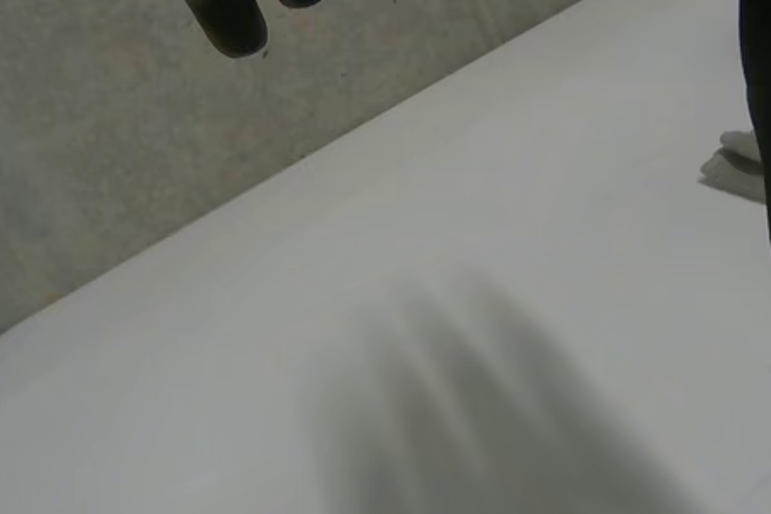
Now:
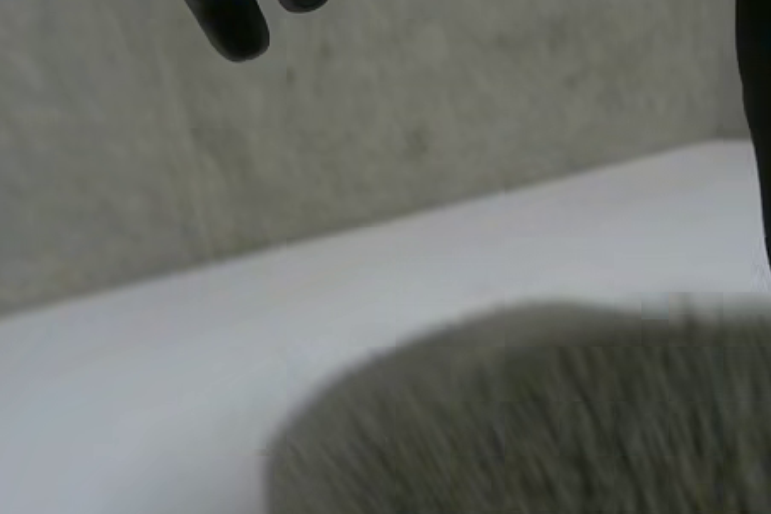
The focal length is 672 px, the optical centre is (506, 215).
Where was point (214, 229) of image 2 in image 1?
[496, 14]
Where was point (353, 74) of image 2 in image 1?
out of view
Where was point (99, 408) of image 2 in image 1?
[529, 129]
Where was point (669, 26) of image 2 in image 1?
out of view
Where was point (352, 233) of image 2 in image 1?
out of view
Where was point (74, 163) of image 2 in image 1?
out of view
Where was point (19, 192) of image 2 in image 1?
[358, 15]
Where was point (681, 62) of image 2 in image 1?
out of view
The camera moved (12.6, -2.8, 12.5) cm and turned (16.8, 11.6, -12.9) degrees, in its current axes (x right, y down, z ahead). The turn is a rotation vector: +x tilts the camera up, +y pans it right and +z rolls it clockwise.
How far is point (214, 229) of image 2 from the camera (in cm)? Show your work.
Same point in image 1: (496, 14)
Lens distortion: small
Without the rotation = (496, 14) rotated by (-16.8, -11.6, 12.9) degrees = (384, 202)
Shift in x = 384 − 214 = 170 px
Pixels from centre = 384 − 506 = -122 px
Depth = (focal length × move right − pixels from centre × move ahead) ÷ shift = (672 × 12.6 − (-122) × 12.5) ÷ 170 = (8467.2 − (-1525)) ÷ 170 = 9992.2 ÷ 170 = 58.8 cm
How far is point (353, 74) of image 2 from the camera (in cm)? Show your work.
Same point in image 1: out of view, so can't triangulate
Estimated depth ≈ 62.4 cm
